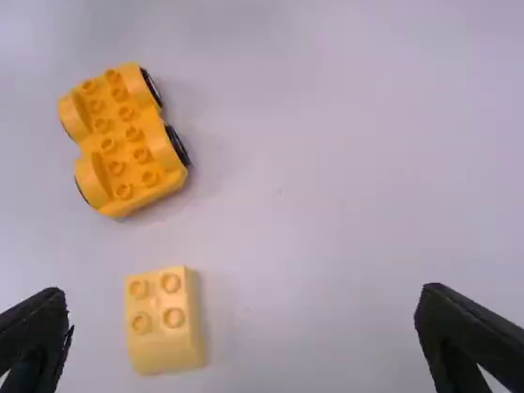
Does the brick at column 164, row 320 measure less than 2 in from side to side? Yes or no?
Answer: Yes
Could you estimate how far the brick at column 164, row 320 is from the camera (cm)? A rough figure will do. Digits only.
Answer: 17
